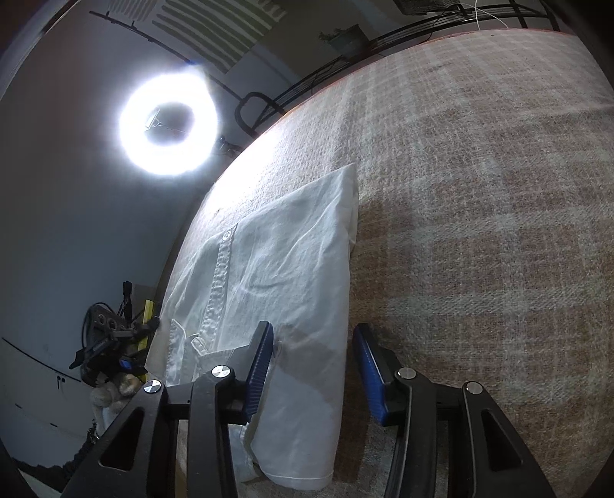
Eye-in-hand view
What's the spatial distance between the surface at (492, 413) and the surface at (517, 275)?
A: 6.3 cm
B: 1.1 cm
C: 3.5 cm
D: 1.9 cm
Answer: A
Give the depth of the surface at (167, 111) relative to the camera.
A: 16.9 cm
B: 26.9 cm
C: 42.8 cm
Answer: C
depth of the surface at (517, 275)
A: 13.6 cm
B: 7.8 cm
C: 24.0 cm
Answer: B
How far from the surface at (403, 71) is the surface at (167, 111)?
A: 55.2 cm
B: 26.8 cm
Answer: A
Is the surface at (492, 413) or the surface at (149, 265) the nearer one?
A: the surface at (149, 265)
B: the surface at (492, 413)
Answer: B
